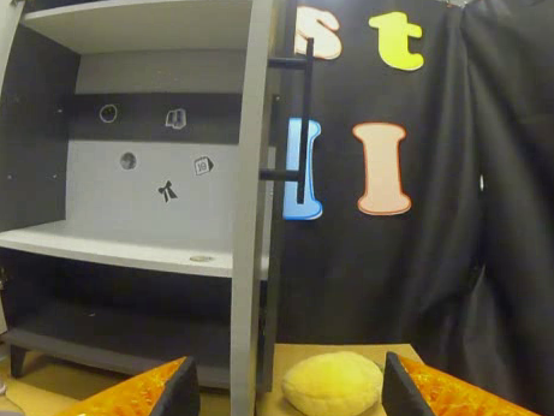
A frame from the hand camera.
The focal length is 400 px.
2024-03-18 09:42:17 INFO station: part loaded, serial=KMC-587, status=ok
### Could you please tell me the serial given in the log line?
The serial in the log line is KMC-587.

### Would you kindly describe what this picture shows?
The picture shows an open grey and dark shelving unit beside a black curtain with colourful letters on it, and a fuzzy yellow object lying between the orange-tipped gripper fingers.

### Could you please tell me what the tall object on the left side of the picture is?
It is a shelving cabinet with a few open shelves.

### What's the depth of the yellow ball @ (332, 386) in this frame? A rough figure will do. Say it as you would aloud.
sixty centimetres

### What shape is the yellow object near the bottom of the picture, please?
Rounded, like an oval

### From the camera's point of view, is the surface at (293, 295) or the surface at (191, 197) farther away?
the surface at (293, 295)

